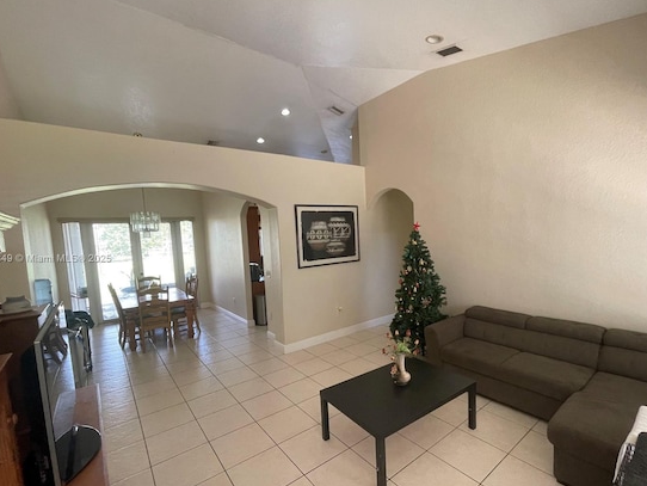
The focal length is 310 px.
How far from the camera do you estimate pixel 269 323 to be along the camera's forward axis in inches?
200

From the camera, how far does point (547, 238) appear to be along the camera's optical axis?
3.14 metres

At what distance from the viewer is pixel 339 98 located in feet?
16.6

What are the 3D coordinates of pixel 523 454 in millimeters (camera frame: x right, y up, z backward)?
(1521, -1608, -2189)

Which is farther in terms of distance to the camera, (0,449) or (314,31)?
(314,31)

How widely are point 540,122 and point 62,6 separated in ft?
16.0

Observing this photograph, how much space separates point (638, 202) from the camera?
2582 millimetres

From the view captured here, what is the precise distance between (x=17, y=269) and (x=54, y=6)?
2.56m

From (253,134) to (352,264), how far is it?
9.88 ft

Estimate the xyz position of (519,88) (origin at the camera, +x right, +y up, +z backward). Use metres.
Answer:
(2.08, 1.61, -3.26)

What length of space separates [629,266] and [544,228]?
0.76m

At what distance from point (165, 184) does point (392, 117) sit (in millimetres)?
3206

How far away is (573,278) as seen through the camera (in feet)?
9.78

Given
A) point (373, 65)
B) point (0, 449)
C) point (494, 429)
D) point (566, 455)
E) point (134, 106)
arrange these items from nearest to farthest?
1. point (0, 449)
2. point (566, 455)
3. point (494, 429)
4. point (373, 65)
5. point (134, 106)

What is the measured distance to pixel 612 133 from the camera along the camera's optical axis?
8.81 feet

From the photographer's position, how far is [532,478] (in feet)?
6.46

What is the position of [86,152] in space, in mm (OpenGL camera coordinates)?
(-2250, 851, -3152)

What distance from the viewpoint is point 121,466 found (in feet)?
7.79

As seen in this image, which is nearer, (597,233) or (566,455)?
(566,455)

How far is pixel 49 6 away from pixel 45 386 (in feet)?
12.3

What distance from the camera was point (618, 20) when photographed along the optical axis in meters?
2.62

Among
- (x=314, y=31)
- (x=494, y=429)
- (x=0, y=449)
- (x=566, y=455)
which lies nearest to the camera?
(x=0, y=449)

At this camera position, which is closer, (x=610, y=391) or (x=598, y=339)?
(x=610, y=391)
